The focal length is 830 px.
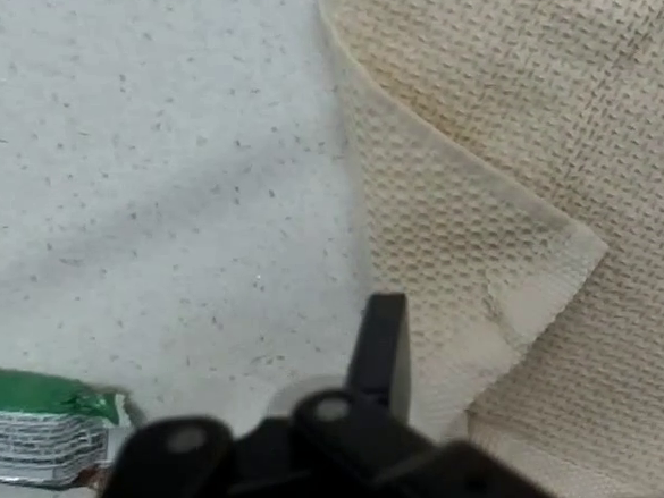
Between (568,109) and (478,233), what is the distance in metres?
0.054

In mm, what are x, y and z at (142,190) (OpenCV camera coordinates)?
(-68, -22, 321)

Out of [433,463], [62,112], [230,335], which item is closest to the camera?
[433,463]

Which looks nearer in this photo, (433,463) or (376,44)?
(433,463)

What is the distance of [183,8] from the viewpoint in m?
0.291

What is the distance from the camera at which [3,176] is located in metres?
0.330

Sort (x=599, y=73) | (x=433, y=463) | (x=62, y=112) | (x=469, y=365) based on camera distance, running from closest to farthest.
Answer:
1. (x=433, y=463)
2. (x=599, y=73)
3. (x=469, y=365)
4. (x=62, y=112)

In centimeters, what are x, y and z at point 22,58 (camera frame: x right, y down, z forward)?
(-10.6, -6.7, 31.0)

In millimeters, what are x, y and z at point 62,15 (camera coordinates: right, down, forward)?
(-90, -80, 300)

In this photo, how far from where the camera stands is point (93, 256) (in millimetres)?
337

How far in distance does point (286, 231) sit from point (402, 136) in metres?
0.065

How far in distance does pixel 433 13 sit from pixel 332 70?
1.60 inches

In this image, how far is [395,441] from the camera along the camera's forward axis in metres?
0.105

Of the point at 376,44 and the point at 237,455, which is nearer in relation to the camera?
the point at 237,455

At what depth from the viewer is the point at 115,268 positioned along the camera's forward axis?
1.105ft

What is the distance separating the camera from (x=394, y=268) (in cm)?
30.0

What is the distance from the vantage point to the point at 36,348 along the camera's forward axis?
1.177 feet

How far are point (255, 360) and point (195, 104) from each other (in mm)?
104

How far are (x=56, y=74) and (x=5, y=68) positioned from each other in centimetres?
1.8

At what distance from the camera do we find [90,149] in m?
0.319

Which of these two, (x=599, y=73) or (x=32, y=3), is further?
(x=32, y=3)

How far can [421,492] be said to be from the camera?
0.090 m
